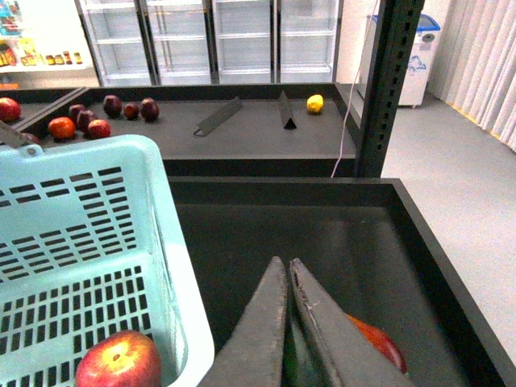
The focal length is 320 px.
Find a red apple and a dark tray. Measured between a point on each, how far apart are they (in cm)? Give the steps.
Red apple: pixel (124, 360), depth ≈ 30.9 cm
Dark tray: pixel (359, 233), depth ≈ 73.1 cm
Offset in the image plane ≈ 36.8 cm
Depth offset = 73.1 - 30.9 = 42.2 cm
Total distance = √(offset in the image plane² + depth offset²) = √(36.8² + 42.2²) = 56.0 cm
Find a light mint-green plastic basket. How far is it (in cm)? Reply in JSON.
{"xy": [95, 265], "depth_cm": 45.3}
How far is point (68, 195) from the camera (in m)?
0.373
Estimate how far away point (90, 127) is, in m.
1.123
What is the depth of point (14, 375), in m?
0.359
